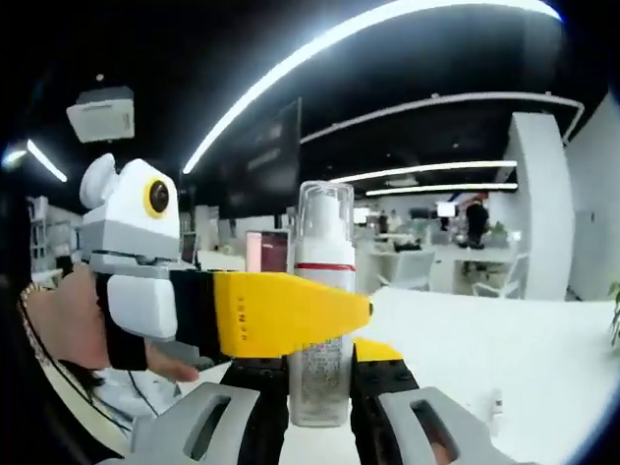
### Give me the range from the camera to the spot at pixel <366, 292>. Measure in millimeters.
2719 mm

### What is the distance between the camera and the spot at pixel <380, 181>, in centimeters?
522.3 cm

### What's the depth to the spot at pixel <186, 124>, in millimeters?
2402 mm

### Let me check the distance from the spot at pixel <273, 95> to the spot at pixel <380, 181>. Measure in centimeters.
381.4 cm

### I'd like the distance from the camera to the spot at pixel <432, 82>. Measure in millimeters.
1746 mm

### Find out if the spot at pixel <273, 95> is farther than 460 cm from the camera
no

